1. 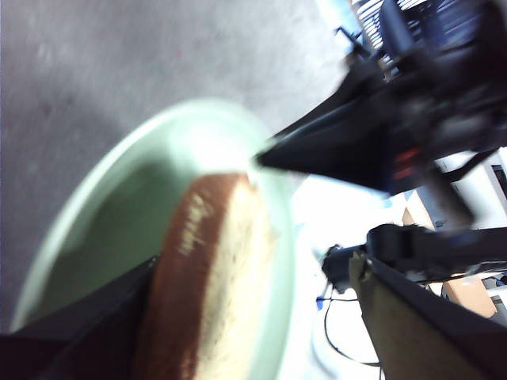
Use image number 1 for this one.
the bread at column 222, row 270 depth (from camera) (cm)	9.9
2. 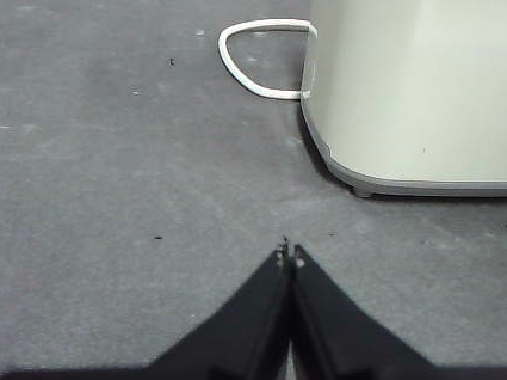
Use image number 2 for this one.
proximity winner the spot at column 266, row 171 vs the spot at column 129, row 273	spot at column 129, row 273
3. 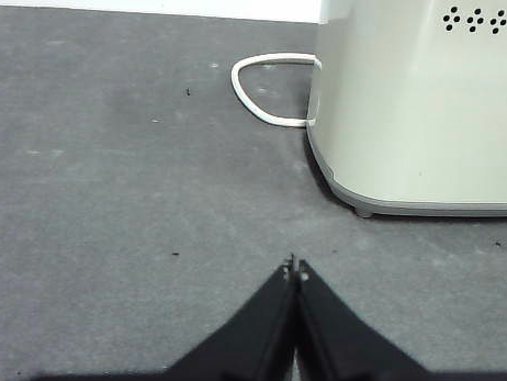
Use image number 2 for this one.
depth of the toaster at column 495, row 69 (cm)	28.8
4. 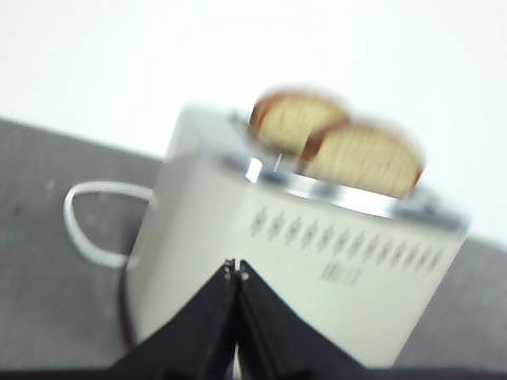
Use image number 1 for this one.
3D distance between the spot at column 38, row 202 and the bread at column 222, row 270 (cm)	25.9
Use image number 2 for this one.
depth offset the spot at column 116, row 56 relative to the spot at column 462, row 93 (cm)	21.8
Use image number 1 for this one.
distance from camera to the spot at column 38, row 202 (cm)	29.4
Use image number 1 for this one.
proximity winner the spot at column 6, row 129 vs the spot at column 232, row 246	spot at column 232, row 246
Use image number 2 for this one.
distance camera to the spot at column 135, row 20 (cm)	59.4
